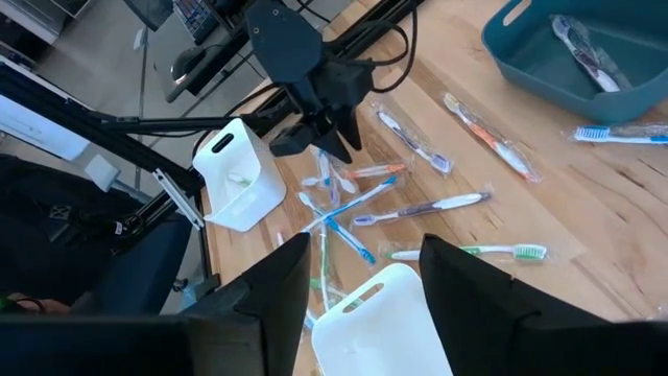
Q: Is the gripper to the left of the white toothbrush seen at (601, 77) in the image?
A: Yes.
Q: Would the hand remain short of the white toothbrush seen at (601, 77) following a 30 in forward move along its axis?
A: No.
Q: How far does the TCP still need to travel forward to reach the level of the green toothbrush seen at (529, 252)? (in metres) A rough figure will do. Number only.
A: 0.22
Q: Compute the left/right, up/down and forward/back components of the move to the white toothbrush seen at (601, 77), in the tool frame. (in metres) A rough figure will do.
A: 0.30 right / 0.04 up / 0.32 forward
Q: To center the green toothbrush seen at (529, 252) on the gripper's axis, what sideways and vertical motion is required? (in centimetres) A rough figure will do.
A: 20 right / 13 down
